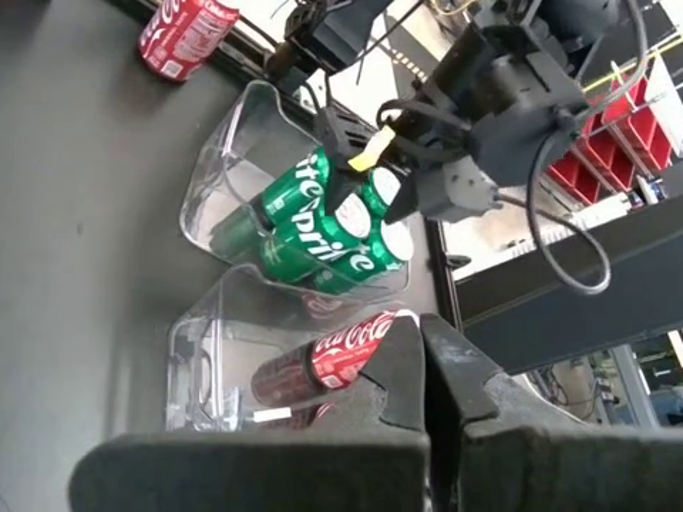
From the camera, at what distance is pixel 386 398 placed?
6.5 centimetres

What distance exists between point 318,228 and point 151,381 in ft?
0.675

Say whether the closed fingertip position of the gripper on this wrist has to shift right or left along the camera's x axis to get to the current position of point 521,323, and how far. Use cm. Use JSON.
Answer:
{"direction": "right", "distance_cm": 58.9}

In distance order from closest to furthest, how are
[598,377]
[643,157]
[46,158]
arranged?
[46,158]
[598,377]
[643,157]

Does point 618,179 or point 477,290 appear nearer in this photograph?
point 477,290

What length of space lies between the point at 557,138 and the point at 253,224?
34.3cm

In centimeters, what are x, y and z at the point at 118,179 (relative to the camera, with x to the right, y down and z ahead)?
(-21.4, -7.3, 45.3)

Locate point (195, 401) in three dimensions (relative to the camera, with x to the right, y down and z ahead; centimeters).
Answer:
(-11.2, 11.2, 35.9)

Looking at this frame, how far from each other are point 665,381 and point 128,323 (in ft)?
10.858

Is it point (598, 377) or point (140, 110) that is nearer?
point (140, 110)

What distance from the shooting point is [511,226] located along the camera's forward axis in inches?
137.77

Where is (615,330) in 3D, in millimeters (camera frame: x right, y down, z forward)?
(925, 252, 1492)

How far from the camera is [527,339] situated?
5.106 feet

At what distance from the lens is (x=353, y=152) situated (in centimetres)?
36.5

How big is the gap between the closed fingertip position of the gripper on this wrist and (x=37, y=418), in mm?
335

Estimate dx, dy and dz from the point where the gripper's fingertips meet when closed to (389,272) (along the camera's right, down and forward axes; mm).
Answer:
(39, 0, 419)

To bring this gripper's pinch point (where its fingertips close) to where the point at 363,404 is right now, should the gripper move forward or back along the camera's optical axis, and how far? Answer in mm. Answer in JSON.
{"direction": "back", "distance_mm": 45}

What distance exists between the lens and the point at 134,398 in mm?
381

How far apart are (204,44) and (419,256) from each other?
47.6 centimetres

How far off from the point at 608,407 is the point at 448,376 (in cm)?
342.6

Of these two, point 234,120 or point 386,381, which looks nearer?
point 386,381

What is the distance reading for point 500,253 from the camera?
3.080 meters

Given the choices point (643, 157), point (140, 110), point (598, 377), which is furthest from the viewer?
point (643, 157)

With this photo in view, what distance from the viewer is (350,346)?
0.483 metres

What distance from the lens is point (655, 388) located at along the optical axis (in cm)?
277.7

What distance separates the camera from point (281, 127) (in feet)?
1.823

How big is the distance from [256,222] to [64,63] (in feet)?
0.796
